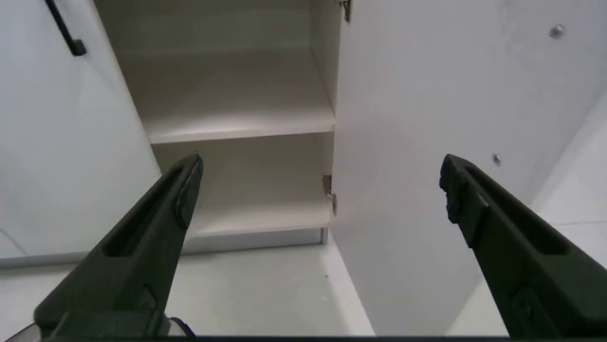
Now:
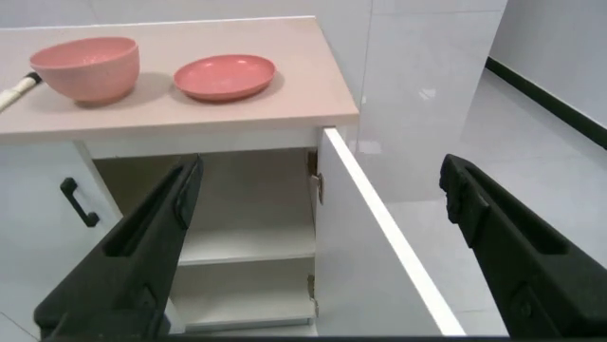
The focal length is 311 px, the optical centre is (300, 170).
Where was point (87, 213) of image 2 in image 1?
[73, 38]
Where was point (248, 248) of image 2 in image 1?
[257, 122]
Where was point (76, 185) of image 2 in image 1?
out of view
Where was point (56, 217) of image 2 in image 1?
[37, 45]
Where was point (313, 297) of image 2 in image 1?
[330, 194]
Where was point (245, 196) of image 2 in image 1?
[251, 87]
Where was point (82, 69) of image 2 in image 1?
out of view
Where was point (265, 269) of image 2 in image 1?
[273, 183]
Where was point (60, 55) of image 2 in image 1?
out of view
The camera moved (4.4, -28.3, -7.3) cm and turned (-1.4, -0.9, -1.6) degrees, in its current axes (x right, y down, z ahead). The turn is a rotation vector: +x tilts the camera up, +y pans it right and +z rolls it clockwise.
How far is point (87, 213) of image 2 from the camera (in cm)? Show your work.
Match in image 1: (73, 38)
Lens distortion: small
Corrected for the turn = (73, 38) rotated by (1.4, 0.9, 1.6) degrees = (82, 24)
Shift in y = 24 - 213 = -189 px
Pixels from centre = 24 - 170 = -146 px
Depth = (focal length * move down - pixels from centre * move ahead) / shift = (311 * (-28.3) - (-146) * (-7.3)) / (-189) = (-8801.3 - 1065.8) / (-189) = -9867.1 / (-189) = 52.2 cm
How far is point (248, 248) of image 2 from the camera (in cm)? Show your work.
Match in image 1: (257, 122)
Lens distortion: small
Corrected for the turn = (257, 122) rotated by (1.4, 0.9, 1.6) degrees = (263, 113)
Shift in y = 113 - 248 = -135 px
Pixels from centre = 113 - 170 = -57 px
Depth = (focal length * move down - pixels from centre * move ahead) / shift = (311 * (-28.3) - (-57) * (-7.3)) / (-135) = (-8801.3 - 416.1) / (-135) = -9217.4 / (-135) = 68.3 cm
